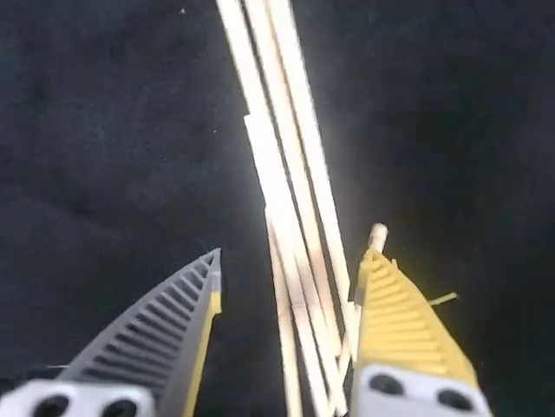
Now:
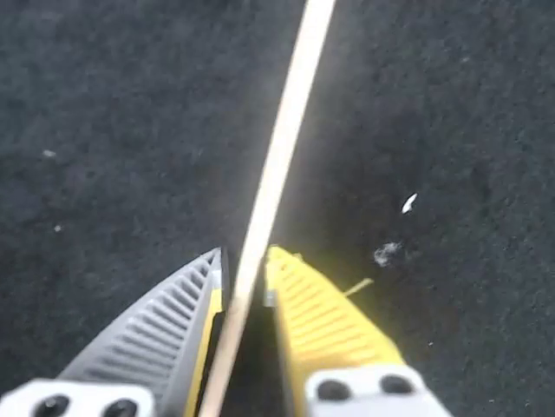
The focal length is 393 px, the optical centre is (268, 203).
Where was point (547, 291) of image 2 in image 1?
out of view
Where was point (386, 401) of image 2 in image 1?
on the gripper
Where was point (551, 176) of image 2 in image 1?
out of view
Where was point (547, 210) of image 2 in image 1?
out of view
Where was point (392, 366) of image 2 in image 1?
on the gripper
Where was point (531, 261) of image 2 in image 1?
out of view
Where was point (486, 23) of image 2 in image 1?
out of view
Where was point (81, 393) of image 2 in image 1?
on the gripper
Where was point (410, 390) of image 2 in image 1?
on the gripper
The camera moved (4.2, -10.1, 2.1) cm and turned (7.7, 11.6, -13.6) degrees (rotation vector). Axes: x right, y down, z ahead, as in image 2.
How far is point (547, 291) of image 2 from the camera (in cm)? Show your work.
Same point in image 1: out of view, so can't triangulate
Depth by eye ≈ 15.3 cm
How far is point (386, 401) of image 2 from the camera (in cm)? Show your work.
Same point in image 1: it moves with the camera, so can't triangulate
Depth by eye ≈ 7.1 cm
